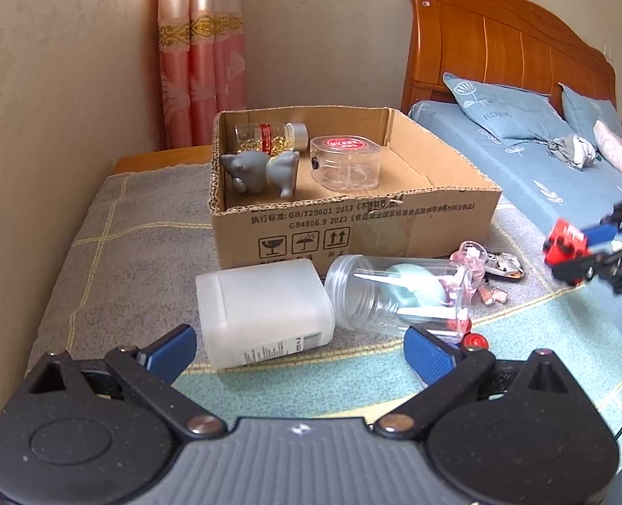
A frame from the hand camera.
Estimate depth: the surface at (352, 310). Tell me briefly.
The surface at (352, 310) sits 21.2 cm from the camera.
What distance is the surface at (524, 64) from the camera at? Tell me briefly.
The surface at (524, 64) appears at a camera distance of 116.8 cm.
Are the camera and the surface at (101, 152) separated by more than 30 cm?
yes
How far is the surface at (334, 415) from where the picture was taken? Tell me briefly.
Seen from the camera, the surface at (334, 415) lies at a depth of 18.8 cm.
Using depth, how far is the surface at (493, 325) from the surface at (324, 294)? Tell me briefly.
The real-world distance between the surface at (493, 325) and the surface at (324, 294) is approximately 15.6 cm.
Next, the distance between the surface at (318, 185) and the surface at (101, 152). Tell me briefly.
A string stretched from the surface at (318, 185) to the surface at (101, 152) would measure 32.0 cm.
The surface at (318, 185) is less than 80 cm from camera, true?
yes
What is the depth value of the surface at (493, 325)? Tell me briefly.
Measured from the camera, the surface at (493, 325) is 24.5 cm away.
